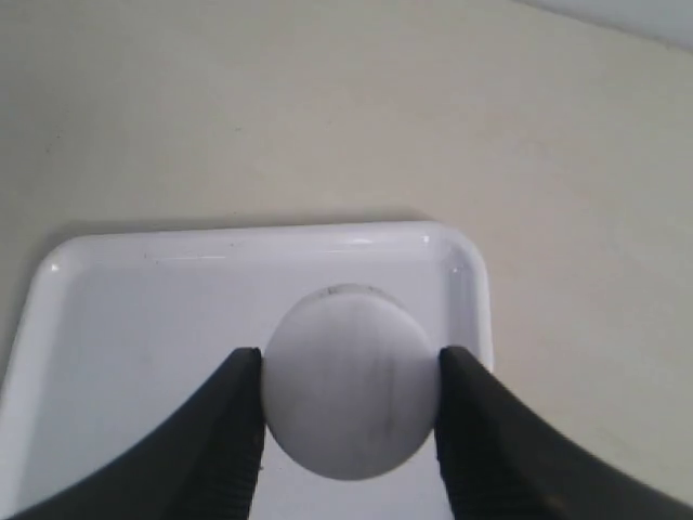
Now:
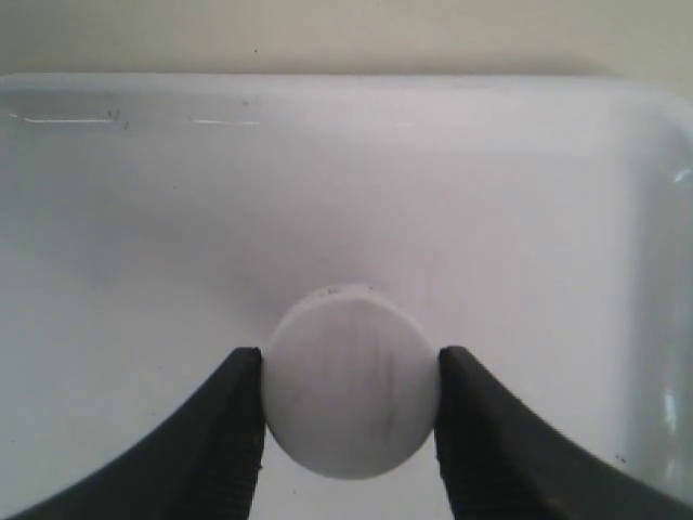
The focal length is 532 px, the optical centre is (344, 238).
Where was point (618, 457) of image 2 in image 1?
hidden
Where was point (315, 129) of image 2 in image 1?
[275, 258]
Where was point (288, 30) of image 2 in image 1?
[255, 200]
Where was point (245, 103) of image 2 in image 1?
[232, 245]
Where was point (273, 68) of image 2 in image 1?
[248, 223]
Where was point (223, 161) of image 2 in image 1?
[221, 281]
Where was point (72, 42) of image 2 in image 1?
[116, 212]
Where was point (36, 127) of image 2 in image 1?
[95, 268]
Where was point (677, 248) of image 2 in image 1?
[467, 309]
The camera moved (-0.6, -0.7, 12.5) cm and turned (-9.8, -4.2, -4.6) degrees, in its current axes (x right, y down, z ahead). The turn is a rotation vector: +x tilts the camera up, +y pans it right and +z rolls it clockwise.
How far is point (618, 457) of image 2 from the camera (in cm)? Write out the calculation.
In image 1: hidden, so can't triangulate
Depth by eye ≈ 13.3 cm
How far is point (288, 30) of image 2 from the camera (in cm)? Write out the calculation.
In image 1: (255, 200)
Lens distortion: small
With the camera's turn undone = (255, 200) rotated by (9.8, 4.2, 4.6) degrees = (300, 102)
Disparity in y = 102 - 30 = 72 px
Pixels from centre = 102 - 238 = -136 px
Depth = (focal length * move down - pixels from centre * move ahead) / disparity = (532 * (-0.7) - (-136) * 12.5) / 72 = (-372.4 - (-1700)) / 72 = 1327.6 / 72 = 18.4 cm
